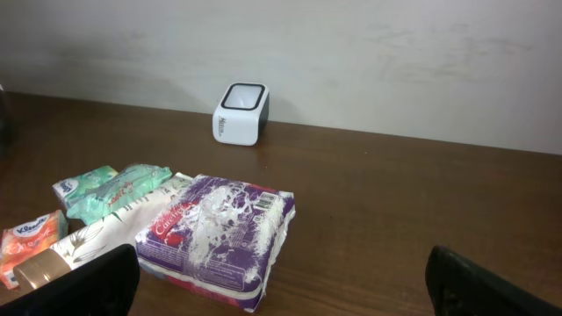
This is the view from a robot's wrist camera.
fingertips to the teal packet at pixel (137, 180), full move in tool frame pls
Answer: 7.1 inches left, 4.2 inches down, 9.6 inches forward
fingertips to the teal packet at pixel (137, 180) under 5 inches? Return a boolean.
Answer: false
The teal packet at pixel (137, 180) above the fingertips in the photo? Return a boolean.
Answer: true
